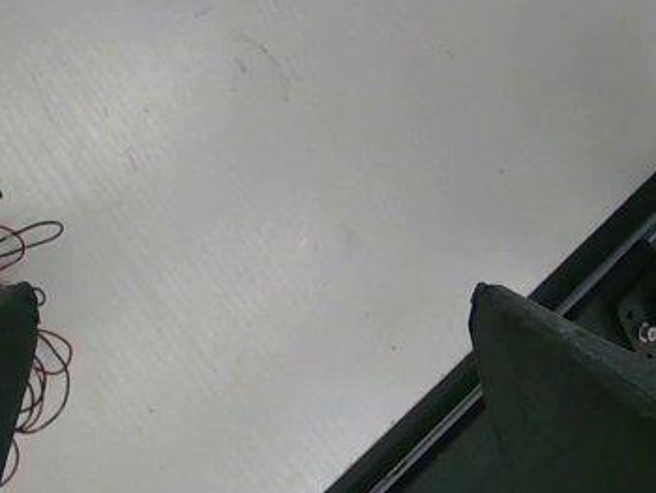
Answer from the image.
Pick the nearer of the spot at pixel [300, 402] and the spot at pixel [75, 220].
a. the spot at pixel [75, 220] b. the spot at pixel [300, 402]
a. the spot at pixel [75, 220]
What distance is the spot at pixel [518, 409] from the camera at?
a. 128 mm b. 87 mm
a. 128 mm
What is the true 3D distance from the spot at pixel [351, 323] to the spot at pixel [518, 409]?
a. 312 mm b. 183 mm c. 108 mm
a. 312 mm
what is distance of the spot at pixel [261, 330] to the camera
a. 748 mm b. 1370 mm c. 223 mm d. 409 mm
d. 409 mm
